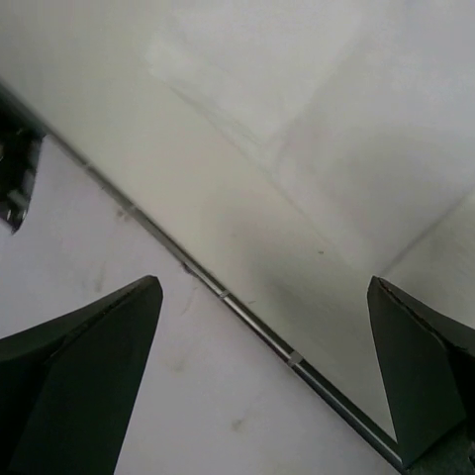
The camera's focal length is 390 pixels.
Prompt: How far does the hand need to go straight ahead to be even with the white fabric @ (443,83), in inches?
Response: ~3.5 inches

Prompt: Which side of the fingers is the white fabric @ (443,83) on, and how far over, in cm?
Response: Right: 8.1 centimeters

